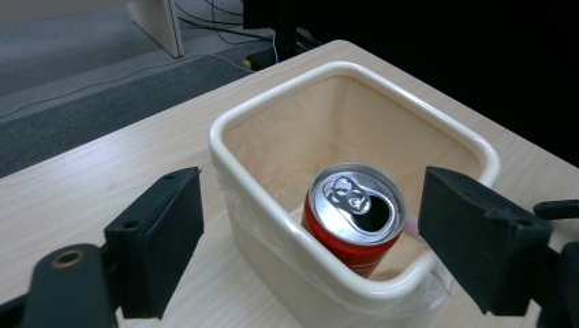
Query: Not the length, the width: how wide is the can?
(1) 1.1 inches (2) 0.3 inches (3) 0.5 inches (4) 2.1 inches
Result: 4
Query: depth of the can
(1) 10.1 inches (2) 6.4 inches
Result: 2
